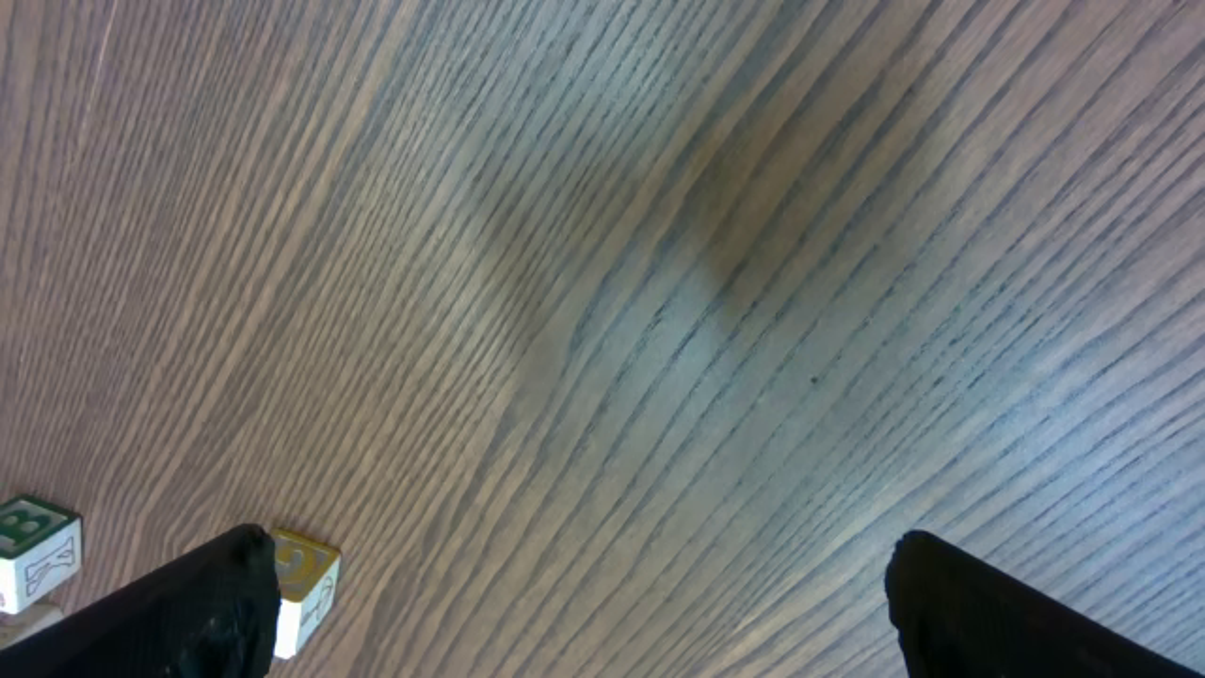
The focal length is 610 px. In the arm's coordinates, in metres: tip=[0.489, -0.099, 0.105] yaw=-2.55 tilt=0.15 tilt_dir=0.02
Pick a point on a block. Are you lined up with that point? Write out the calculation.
Block: at (40, 526)
Going straight down, the gripper lands at: (643, 331)
Gap right in the picture ≈ -0.254 m
Gap up in the picture ≈ -0.099 m
Picture right, in the arm's axes = (cos(yaw), sin(yaw)) = (cos(-2.55), sin(-2.55)) = (-0.830, -0.558)
Picture up, in the arm's axes = (-sin(yaw), cos(yaw)) = (0.558, -0.830)
Move = gap right × picture right + gap up × picture up = -0.254 × (-0.830, -0.558) + (-0.099) × (0.558, -0.830) = (0.156, 0.224) m
New position = tip + move = (0.489, -0.099) + (0.156, 0.224) = (0.645, 0.125) m
Length of the move = √(0.156² + 0.224²) = 0.273 m
Lined up (within 0.02 m)? 0.273 ≥ 0.02, so no
